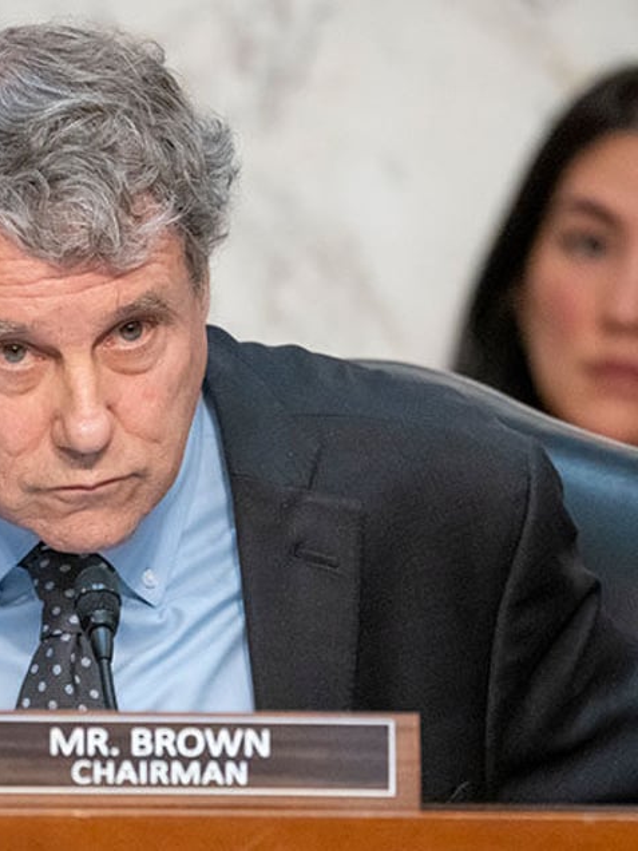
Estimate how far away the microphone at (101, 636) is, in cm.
475.1
